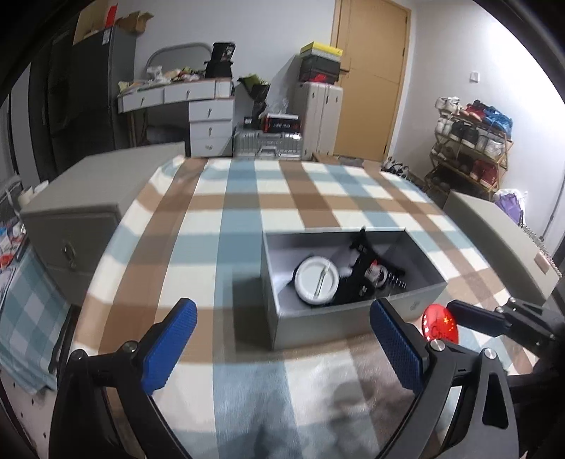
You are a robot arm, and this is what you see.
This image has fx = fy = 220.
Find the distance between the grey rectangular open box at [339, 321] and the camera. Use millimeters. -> 163 mm
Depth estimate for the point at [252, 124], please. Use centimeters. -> 138.2 cm
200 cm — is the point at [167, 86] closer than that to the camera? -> yes
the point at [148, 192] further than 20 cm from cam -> yes
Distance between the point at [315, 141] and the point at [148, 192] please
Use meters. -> 1.510 m
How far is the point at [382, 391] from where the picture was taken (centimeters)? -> 15.0 cm
